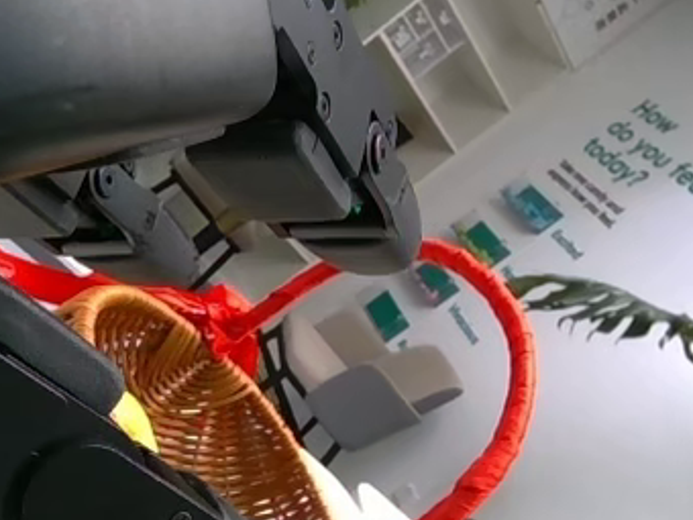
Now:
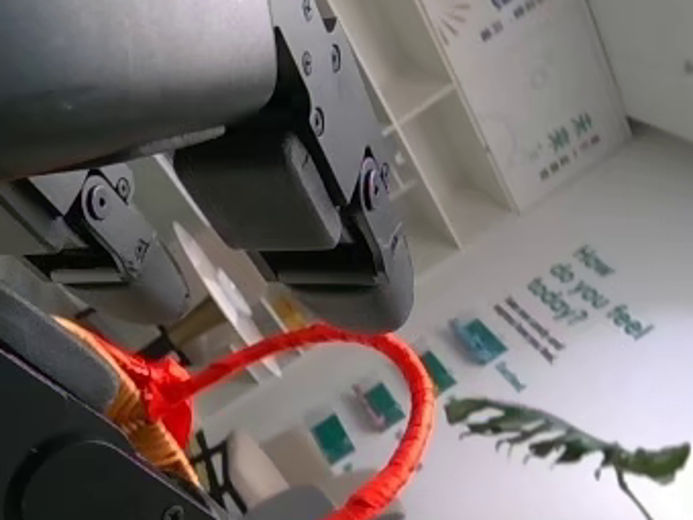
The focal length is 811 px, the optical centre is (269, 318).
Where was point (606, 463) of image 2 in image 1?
[672, 333]
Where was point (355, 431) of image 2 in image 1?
[409, 307]
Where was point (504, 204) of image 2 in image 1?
[557, 61]
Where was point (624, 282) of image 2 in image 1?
[688, 137]
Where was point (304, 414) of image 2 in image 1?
[356, 293]
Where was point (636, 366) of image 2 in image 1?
out of view
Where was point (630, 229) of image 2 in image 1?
out of view
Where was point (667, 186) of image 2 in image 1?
out of view
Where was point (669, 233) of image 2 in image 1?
out of view
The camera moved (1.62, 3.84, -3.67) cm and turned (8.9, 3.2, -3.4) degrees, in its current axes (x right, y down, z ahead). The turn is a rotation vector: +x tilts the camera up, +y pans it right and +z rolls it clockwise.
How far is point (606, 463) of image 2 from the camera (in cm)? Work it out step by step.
Match in image 1: (672, 333)
Lens distortion: small
Without the rotation = (672, 333) rotated by (-8.9, -3.2, 3.4) degrees = (618, 481)
Parallax in y = 481 - 463 = 18 px
Pixels from centre = 481 - 318 = 163 px
Depth = (focal length * move down - pixels from centre * move ahead) / parallax = (811 * 3.84 - 163 * (-3.67)) / 18 = (3114.24 - (-598.21)) / 18 = 3712.45 / 18 = 206.2 cm
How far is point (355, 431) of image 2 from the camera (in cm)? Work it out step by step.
Match in image 1: (409, 307)
Lens distortion: small
Without the rotation = (409, 307) rotated by (-8.9, -3.2, 3.4) degrees = (361, 440)
Parallax in y = 440 - 431 = 9 px, too small to triangulate
Estimated depth ~ 374.1 cm
